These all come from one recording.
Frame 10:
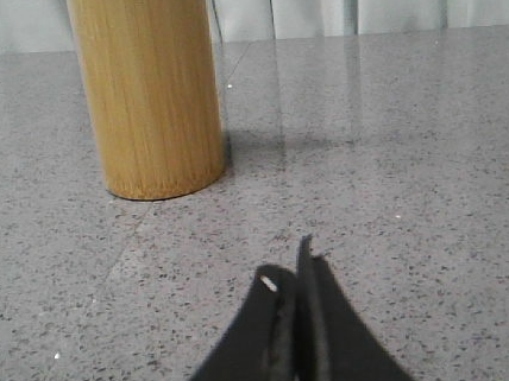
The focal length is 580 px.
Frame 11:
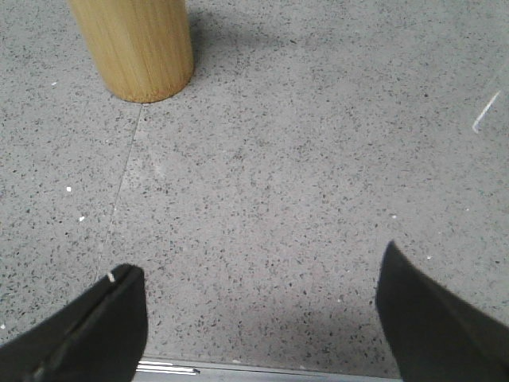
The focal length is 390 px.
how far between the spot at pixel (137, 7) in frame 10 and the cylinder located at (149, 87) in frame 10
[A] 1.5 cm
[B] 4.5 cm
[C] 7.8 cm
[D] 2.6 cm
B
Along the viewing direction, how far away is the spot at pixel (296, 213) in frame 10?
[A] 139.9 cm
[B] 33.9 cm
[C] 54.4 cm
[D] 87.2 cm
B
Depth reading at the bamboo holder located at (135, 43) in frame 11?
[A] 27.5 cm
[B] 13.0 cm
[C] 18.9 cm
A
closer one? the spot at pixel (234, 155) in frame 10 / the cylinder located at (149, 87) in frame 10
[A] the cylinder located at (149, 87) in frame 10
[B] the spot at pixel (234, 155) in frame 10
A
